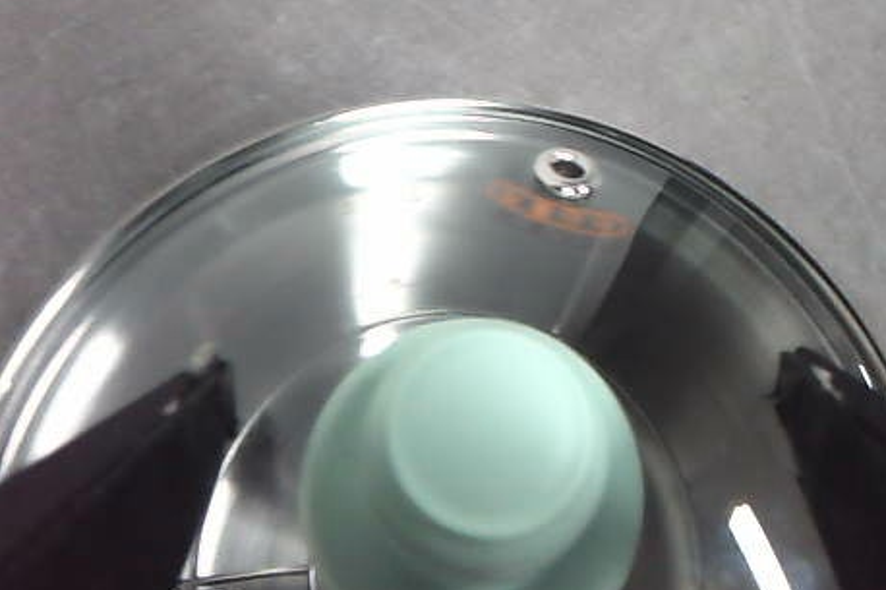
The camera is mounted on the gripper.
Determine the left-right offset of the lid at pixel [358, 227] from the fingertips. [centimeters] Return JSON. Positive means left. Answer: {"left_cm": 3}
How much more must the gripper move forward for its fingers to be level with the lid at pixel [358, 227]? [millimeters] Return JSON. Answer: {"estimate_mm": 58}
